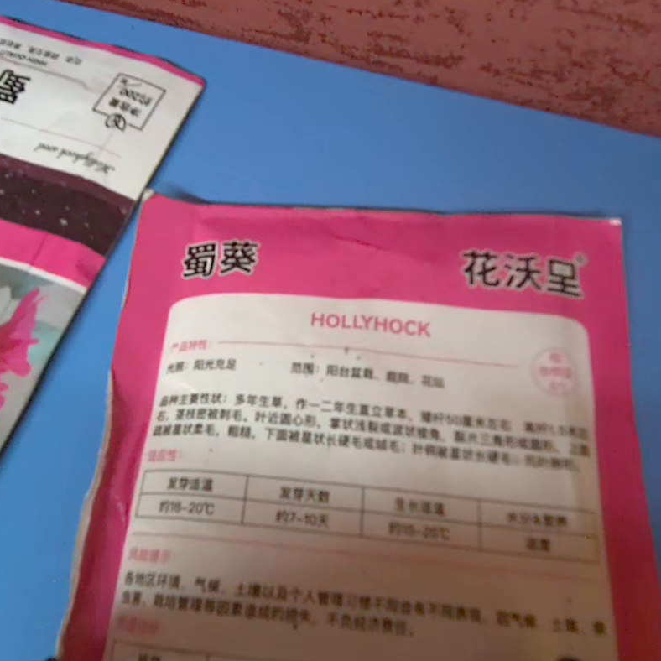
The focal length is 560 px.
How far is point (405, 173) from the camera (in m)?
0.142
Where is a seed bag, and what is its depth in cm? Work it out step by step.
Position in the image: (368, 449)
Endpoints: (90, 543), (658, 570)
Size in the image = √((658 - 90)² + (570 - 543)²) = 569 px
True size ≈ 10.7 cm
Depth = focal length × true size / size in the image = 560 × 10.7 / 569 = 10.5 cm
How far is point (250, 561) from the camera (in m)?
0.105
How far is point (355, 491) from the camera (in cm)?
10.9
